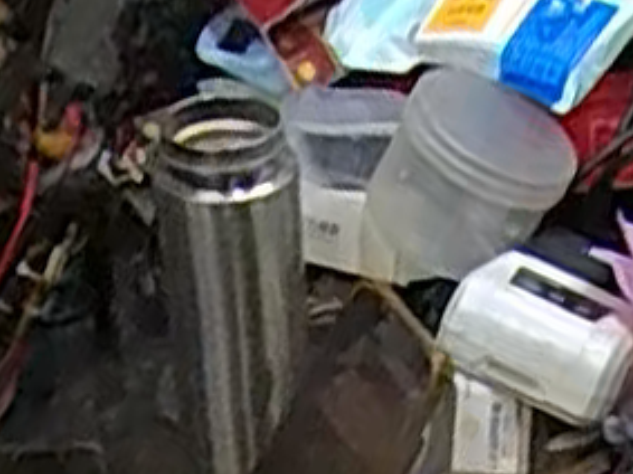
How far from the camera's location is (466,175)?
71.0 cm

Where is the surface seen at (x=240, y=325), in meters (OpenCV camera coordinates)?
(-0.035, 0.041, 0.698)

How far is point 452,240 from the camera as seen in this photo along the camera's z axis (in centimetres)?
72.5

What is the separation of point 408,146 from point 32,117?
447mm

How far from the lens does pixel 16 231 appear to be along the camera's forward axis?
1.07 m

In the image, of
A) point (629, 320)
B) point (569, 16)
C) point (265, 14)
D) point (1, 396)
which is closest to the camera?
point (629, 320)

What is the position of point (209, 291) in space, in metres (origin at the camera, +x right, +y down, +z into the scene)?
(-0.048, 0.025, 0.682)

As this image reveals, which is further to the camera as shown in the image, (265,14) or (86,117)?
(86,117)

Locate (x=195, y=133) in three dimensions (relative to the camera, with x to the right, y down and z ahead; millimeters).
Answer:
(-51, -44, 657)

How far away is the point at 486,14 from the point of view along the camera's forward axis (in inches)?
30.23

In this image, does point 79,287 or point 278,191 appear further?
point 79,287

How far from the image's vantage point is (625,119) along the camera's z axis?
0.73 meters

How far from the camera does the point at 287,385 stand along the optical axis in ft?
2.31

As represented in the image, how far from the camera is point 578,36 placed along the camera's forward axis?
2.346 ft

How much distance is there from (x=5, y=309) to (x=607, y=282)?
0.51m

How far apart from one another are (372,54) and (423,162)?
0.11 m

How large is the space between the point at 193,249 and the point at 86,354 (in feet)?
1.26

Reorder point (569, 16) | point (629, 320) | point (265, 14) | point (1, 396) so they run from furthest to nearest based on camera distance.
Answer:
point (1, 396), point (265, 14), point (569, 16), point (629, 320)

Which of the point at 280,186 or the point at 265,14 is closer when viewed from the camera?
the point at 280,186

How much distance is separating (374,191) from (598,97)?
122 millimetres

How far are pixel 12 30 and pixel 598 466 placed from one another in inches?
26.02

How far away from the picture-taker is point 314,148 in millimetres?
768

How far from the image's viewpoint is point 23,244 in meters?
1.05
